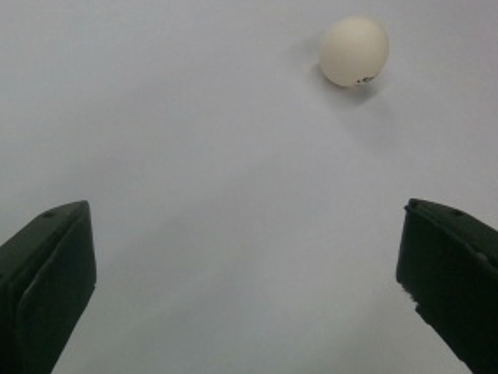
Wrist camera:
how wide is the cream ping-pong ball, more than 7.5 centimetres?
No.
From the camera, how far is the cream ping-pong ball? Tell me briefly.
Close to 21.4 centimetres.
